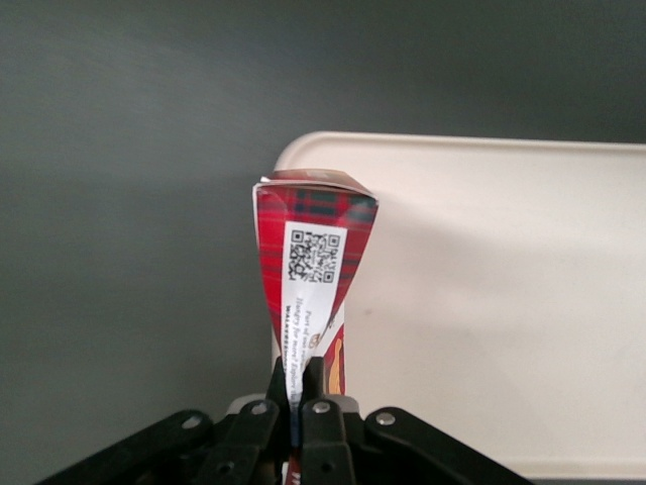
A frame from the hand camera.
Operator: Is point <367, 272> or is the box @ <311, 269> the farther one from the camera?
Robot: Point <367, 272>.
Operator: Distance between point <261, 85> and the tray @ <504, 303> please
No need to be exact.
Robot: About 238 mm.
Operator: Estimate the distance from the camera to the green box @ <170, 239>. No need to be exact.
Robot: I can't answer that: there isn't a green box in the photo.
